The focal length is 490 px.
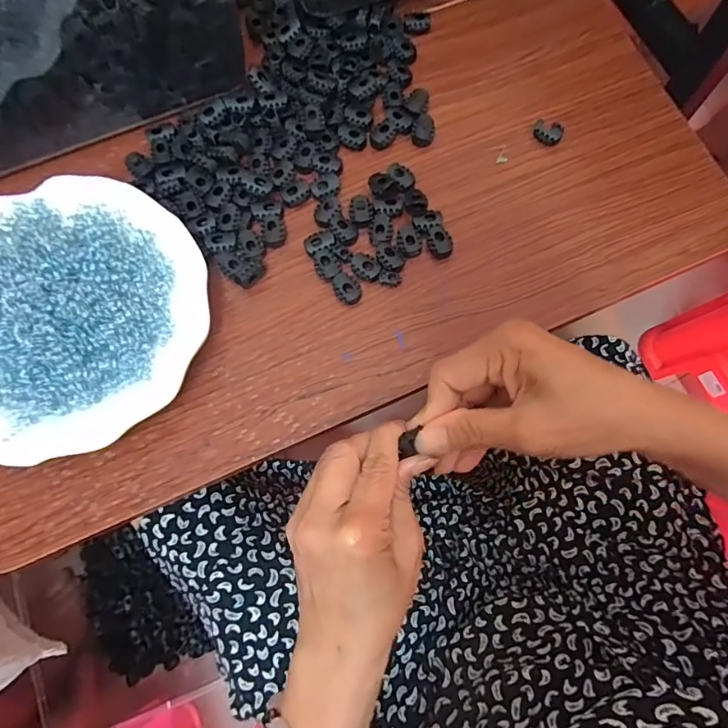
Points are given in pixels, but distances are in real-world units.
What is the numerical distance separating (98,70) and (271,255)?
15.8 centimetres

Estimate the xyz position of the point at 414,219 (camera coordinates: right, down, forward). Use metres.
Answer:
(0.037, -0.104, 0.353)

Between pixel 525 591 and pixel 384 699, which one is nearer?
pixel 384 699

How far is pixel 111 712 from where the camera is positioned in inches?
27.57

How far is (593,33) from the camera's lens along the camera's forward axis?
0.403 m

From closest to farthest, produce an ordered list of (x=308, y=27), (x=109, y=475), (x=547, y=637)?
(x=109, y=475) → (x=547, y=637) → (x=308, y=27)

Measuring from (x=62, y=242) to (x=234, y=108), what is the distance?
5.98 inches

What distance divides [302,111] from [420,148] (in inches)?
3.68

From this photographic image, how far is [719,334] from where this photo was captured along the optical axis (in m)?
0.731

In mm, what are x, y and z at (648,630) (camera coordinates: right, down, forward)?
(203, 190, 327)

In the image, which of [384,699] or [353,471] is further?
[384,699]

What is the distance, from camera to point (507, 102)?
15.24 inches

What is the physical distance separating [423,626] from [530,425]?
0.260 metres

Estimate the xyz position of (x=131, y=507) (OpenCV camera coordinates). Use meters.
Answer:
(-0.146, 0.091, 0.318)

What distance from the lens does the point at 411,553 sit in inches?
10.16

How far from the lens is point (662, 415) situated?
231 mm

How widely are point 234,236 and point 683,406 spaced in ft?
0.986

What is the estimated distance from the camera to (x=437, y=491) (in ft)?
1.832

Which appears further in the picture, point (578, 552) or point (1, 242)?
point (578, 552)

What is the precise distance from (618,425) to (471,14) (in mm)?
370

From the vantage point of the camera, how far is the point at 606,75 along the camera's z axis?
392mm

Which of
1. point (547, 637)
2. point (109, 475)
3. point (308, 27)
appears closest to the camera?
point (109, 475)

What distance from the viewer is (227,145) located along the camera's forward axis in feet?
1.201
